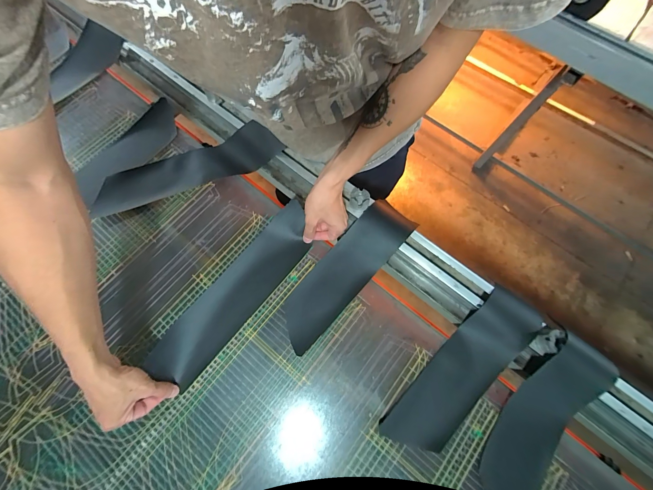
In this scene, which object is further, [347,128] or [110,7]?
[347,128]

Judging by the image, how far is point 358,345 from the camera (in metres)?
0.478

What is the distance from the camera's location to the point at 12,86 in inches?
8.18

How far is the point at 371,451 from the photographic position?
430 millimetres

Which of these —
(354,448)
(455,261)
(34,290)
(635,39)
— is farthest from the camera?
(635,39)

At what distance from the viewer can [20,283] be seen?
281mm

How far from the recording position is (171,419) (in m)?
0.444

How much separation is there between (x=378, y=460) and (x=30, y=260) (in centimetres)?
51.8

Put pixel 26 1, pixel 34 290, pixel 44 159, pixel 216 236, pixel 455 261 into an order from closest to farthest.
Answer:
pixel 26 1, pixel 44 159, pixel 34 290, pixel 455 261, pixel 216 236

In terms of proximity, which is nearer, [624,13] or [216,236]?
[216,236]

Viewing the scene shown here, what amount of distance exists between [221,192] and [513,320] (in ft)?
1.946

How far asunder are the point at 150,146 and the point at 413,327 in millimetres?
658

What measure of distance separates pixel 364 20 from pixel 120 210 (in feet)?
1.851

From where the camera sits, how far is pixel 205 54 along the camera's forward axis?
0.817 feet

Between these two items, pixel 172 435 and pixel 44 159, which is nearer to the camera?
pixel 44 159

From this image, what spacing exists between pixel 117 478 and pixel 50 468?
0.355ft

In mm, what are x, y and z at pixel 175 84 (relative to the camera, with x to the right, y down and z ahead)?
(-350, -373, 637)

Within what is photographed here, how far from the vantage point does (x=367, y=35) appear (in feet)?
0.882

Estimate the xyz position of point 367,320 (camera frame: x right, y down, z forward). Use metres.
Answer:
(0.074, 0.135, 0.490)

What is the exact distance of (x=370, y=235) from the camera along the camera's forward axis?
20.48 inches

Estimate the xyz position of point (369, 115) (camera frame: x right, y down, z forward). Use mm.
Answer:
(62, -189, 398)

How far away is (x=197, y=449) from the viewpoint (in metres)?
0.431

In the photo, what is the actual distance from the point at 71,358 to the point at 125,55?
723 mm
